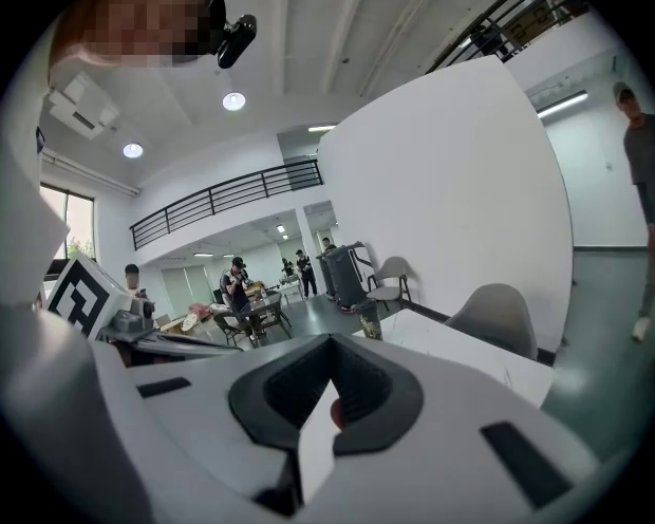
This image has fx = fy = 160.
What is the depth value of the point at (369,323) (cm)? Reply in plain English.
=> The point at (369,323) sits about 56 cm away.
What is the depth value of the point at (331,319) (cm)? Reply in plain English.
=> The point at (331,319) sits about 253 cm away.
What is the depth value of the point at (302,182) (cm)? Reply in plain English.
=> The point at (302,182) sits about 402 cm away.
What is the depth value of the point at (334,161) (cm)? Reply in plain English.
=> The point at (334,161) sits about 286 cm away.
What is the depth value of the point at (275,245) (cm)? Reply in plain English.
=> The point at (275,245) sits about 613 cm away.
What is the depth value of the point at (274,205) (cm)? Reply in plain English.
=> The point at (274,205) sits about 378 cm away.
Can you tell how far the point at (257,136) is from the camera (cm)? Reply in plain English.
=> Somewhere near 369 cm.
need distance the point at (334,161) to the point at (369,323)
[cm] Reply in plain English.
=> Approximately 320 cm.
